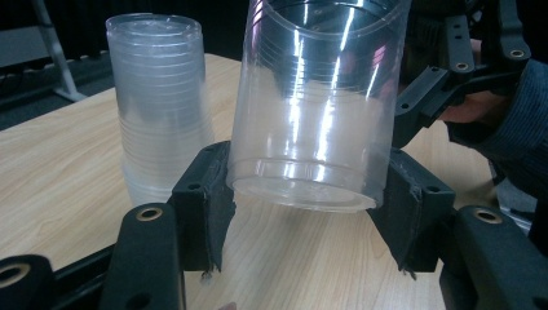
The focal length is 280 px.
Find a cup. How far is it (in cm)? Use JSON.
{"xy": [325, 47], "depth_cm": 7.6}
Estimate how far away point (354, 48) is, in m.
0.077
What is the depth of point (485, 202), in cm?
33.9
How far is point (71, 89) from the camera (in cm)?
153.0
